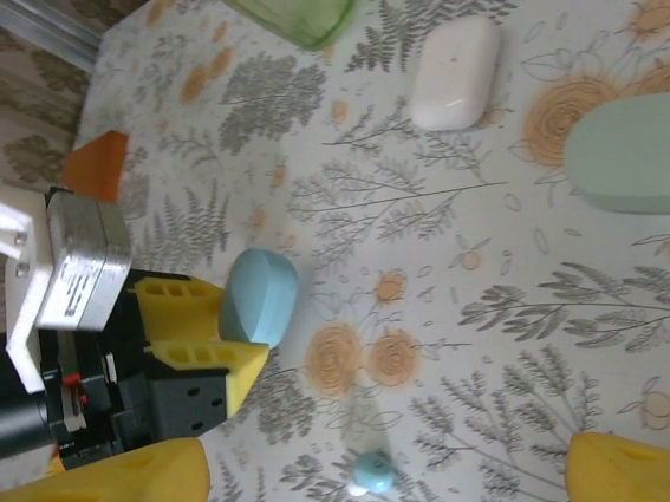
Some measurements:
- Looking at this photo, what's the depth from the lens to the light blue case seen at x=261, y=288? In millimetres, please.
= 246
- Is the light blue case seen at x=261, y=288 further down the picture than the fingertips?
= no
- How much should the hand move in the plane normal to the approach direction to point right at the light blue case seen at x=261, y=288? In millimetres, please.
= 64 left / 35 down
